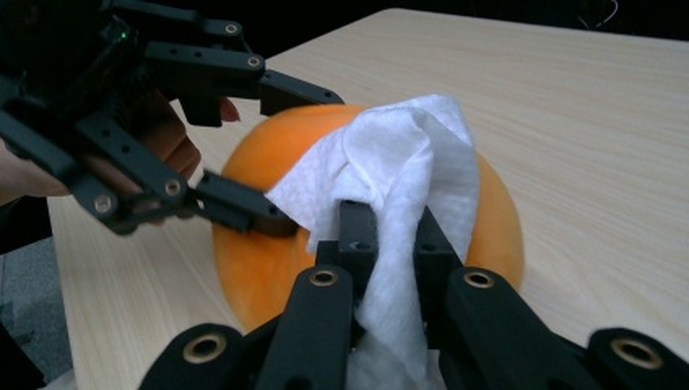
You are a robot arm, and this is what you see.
**Question:** Tell me which of the spot at (478, 233) and the white wipe at (411, 153) sits nearer to the lens. Reply in plain English.
**Answer:** In this photo, of the spot at (478, 233) and the white wipe at (411, 153), the one closer to the camera is the white wipe at (411, 153).

**Question:** Which sits closer to the camera, the spot at (212, 273) or the spot at (77, 223), in this frame? Reply in plain English.
**Answer:** In the comparison between the spot at (212, 273) and the spot at (77, 223), the closer to the camera is the spot at (212, 273).

**Question:** Give me the depth of the spot at (75, 234). Reply in plain English.
**Answer:** Relative to the camera, the spot at (75, 234) sits at a depth of 12.0 inches.

